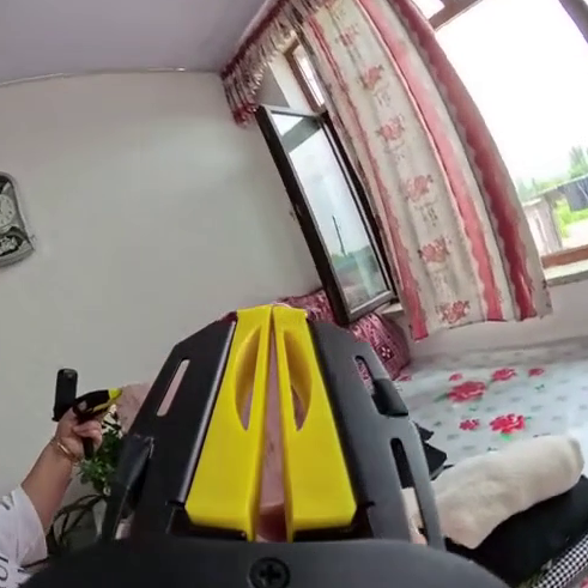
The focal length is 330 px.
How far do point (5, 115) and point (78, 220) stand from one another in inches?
36.87

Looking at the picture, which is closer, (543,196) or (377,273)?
(543,196)

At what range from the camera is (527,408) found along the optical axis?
112.4 cm

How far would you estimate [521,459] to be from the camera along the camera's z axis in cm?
52.2

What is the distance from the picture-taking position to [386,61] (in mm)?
1670

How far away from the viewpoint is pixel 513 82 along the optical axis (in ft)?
4.662

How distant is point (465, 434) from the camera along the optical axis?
1169 mm

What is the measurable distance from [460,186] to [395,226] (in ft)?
1.448

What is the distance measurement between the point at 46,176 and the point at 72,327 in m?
0.917

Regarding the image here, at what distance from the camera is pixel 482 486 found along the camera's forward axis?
1.668ft

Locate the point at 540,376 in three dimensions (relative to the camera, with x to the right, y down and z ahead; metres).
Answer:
(1.133, 0.351, 1.290)

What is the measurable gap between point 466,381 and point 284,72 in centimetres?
238.5

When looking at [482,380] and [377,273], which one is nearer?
[482,380]

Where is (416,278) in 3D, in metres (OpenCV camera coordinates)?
(0.712, -0.094, 1.908)

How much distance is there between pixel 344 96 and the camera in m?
1.904

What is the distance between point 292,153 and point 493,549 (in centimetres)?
217.7

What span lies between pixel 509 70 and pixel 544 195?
704 millimetres

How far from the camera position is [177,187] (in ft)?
6.682

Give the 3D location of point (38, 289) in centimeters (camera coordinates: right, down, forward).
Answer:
(-134.3, -4.4, 146.3)

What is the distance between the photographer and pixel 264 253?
2301 millimetres
